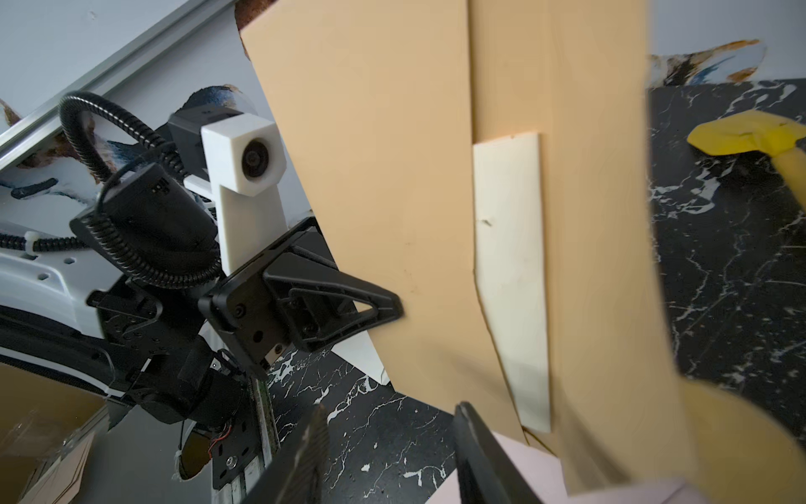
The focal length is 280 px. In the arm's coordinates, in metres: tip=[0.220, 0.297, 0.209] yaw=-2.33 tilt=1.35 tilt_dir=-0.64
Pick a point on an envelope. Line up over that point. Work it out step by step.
Envelope: at (392, 175)
Going straight down, the gripper lands: below the image
Error right in the image ≈ 0.024 m
Error up in the image ≈ 0.065 m
Image right, in the arm's axes = (cos(yaw), sin(yaw)) = (cos(-2.33), sin(-2.33)) = (-0.688, -0.725)
Image up, in the arm's axes = (-sin(yaw), cos(yaw)) = (0.725, -0.688)
Move = error right × image right + error up × image up = 0.024 × (-0.688, -0.725) + 0.065 × (0.725, -0.688) = (0.031, -0.062) m
New position = tip + move = (0.220, 0.297) + (0.031, -0.062) = (0.251, 0.235) m
Distance to move = √(0.031² + (-0.062)²) = 0.069 m
Already lined up (within 0.02 m)? 0.069 ≥ 0.02, so no
